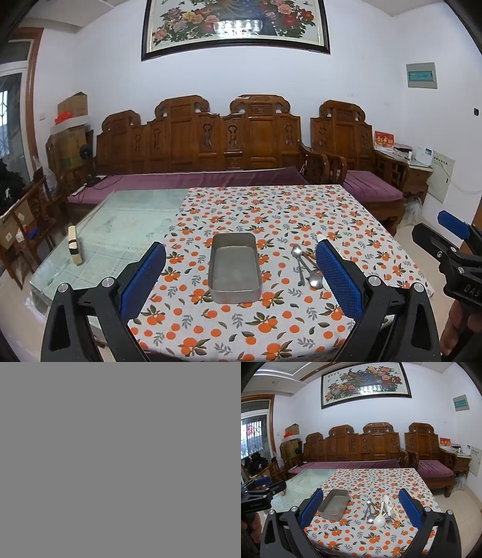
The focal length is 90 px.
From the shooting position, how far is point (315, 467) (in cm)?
152.9

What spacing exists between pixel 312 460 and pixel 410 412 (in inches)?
88.98

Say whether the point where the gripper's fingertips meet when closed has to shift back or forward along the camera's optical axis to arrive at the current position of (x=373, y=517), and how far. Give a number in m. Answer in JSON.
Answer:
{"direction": "forward", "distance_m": 0.257}

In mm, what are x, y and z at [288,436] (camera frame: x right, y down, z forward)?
(-1676, -626, 1596)

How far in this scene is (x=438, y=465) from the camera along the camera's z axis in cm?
101.0

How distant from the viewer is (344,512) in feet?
1.443

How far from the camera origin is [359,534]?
1.017ft

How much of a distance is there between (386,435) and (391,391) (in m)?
0.875

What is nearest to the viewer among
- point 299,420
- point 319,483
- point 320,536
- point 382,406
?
point 320,536

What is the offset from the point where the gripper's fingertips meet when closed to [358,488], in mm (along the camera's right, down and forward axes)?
(-20, 142, 522)

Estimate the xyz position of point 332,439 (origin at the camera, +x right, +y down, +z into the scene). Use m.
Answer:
(-0.560, -0.485, 1.747)

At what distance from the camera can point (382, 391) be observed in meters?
1.271

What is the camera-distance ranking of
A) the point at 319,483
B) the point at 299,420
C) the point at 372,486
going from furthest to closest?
the point at 299,420, the point at 319,483, the point at 372,486

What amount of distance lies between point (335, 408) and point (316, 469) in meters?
1.268

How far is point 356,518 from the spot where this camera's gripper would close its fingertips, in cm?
35.5

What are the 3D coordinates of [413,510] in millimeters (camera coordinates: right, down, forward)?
(53, 46, 74)

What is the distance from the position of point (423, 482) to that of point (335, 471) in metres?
0.857

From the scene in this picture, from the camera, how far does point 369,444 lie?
1.587m

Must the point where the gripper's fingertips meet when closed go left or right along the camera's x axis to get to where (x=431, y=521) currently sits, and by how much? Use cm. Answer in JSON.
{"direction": "right", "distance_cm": 5.5}

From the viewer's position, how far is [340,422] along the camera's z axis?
1657 millimetres

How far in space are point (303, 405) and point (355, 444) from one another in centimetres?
182.3

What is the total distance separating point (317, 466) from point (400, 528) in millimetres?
1610

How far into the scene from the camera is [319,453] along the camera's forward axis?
6.077 ft

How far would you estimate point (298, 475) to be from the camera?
0.962 metres

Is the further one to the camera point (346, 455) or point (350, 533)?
point (346, 455)

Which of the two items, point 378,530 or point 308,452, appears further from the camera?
point 308,452

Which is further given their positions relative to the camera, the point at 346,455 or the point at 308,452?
the point at 308,452
